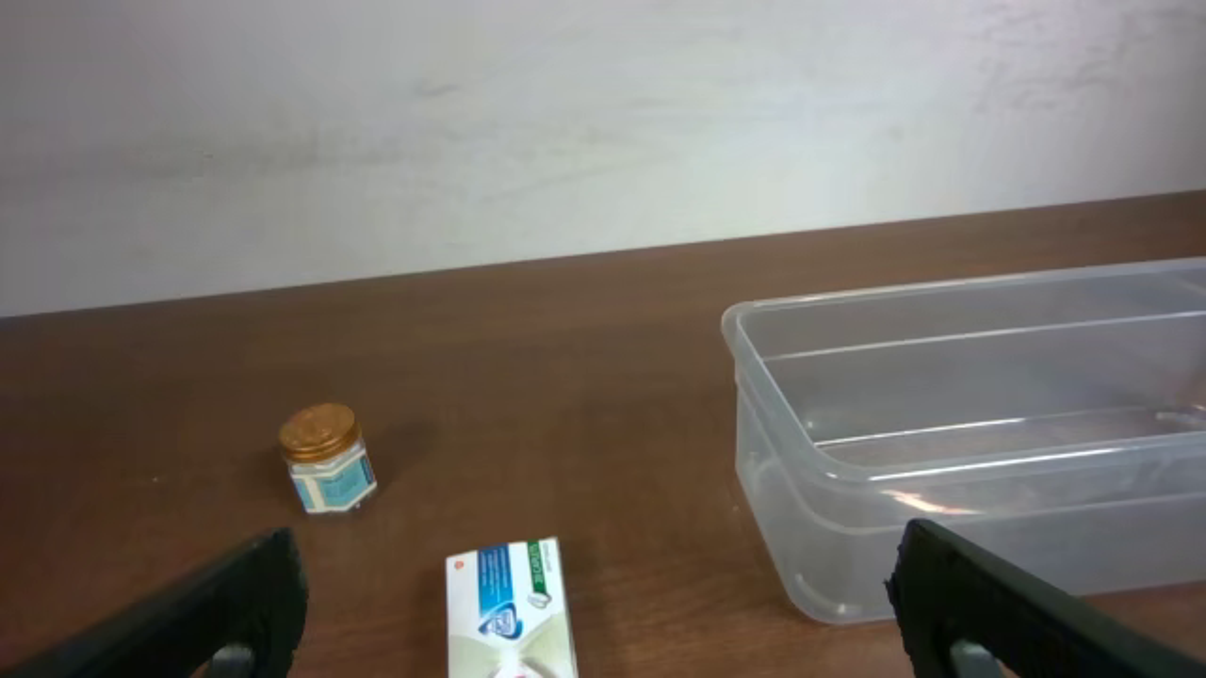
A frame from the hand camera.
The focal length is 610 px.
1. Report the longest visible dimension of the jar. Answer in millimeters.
approximately 60 mm
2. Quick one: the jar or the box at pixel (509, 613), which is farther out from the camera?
the jar
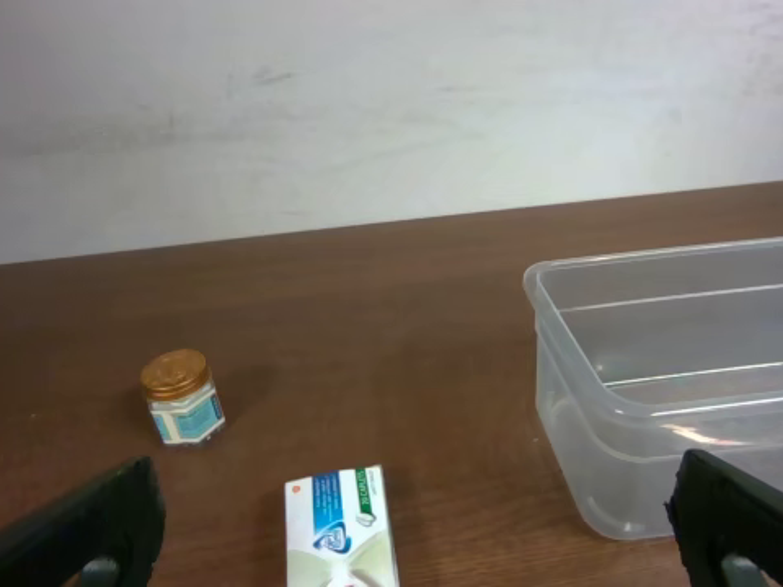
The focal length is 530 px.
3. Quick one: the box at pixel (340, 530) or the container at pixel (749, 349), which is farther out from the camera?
the container
